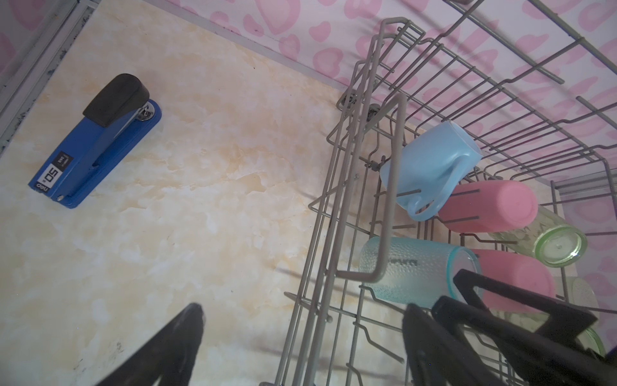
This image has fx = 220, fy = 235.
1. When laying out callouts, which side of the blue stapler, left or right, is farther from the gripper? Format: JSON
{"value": "left"}
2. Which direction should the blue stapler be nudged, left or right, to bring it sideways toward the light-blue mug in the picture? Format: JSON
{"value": "right"}
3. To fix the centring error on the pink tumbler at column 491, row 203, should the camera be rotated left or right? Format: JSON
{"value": "right"}
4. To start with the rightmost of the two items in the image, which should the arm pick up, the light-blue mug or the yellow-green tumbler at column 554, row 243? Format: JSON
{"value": "the yellow-green tumbler"}
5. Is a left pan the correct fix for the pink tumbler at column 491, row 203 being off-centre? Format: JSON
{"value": "no"}
